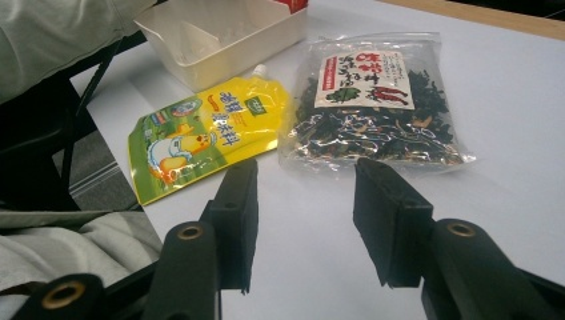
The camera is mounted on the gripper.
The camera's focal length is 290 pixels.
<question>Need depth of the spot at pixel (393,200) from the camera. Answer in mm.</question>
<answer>Around 73 mm.</answer>
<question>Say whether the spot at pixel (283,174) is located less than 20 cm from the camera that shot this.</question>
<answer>No.</answer>
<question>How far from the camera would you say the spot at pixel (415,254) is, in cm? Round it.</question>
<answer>Around 7 cm.</answer>
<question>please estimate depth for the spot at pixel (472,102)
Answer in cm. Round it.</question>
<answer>Around 32 cm.</answer>
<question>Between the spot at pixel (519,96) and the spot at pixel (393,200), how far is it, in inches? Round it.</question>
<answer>Around 13 in.</answer>
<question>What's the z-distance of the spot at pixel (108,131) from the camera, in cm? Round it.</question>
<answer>Around 40 cm.</answer>
